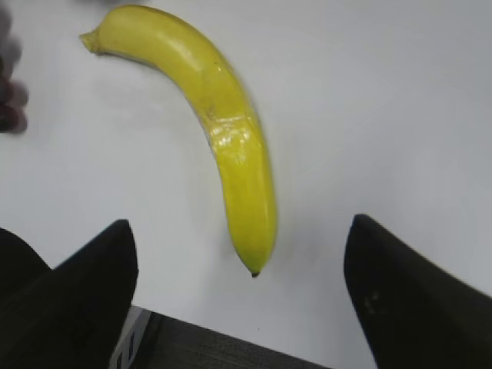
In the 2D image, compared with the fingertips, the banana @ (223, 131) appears higher.
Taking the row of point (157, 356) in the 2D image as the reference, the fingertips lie above it.
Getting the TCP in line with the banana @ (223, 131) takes 10 millimetres to the left and 0 millimetres up.
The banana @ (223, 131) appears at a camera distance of 228 millimetres.
